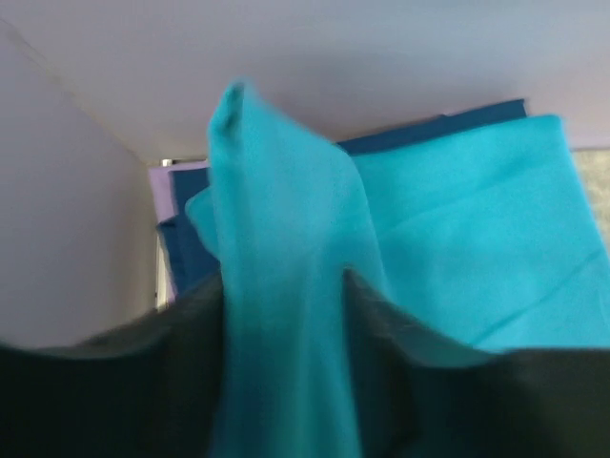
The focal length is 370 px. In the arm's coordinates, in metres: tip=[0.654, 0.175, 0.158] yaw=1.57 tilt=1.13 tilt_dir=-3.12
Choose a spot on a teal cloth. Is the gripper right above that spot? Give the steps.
Teal cloth: pixel (469, 226)
Spot straight below the gripper: (288, 275)
Error right in the picture: about 0.096 m
Error up in the picture: about 0.036 m
Picture right, in the arm's axes = (cos(yaw), sin(yaw)) = (cos(1.57), sin(1.57)) = (0.001, 1.000)
Picture up, in the arm's axes = (-sin(yaw), cos(yaw)) = (-1.000, 0.001)
Move = error right * picture right + error up * picture up = 0.096 * (0.001, 1.000) + 0.036 * (-1.000, 0.001) = (-0.036, 0.096) m
Target = tip + move = (0.654, 0.175) + (-0.036, 0.096) = (0.618, 0.271) m
Length of the move = sqrt((-0.036)^2 + 0.096^2) = 0.103 m
Lined up (within 0.02 m)? 0.103 >= 0.02, so no
